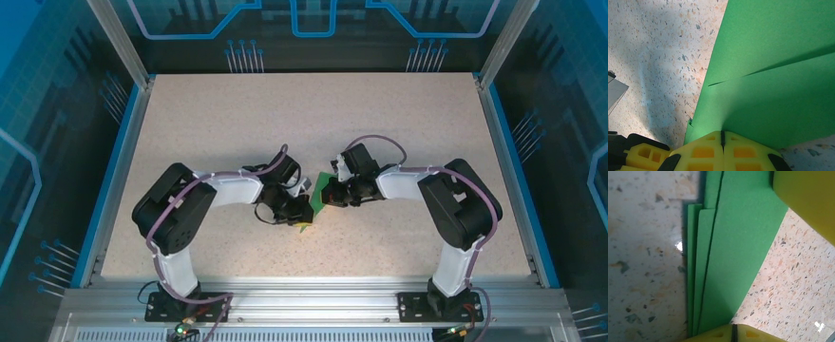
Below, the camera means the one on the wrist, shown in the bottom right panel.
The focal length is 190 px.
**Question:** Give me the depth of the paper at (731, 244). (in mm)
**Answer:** The depth is 69 millimetres.

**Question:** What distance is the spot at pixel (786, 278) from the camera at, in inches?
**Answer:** About 4.2 inches from the camera.

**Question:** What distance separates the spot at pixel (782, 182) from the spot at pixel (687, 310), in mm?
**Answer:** Close to 57 millimetres.

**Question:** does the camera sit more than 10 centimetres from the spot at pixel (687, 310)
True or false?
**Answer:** False.

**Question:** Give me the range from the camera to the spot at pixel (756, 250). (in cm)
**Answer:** Approximately 7.8 centimetres.

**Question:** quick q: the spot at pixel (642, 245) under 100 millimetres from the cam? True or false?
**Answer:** True.

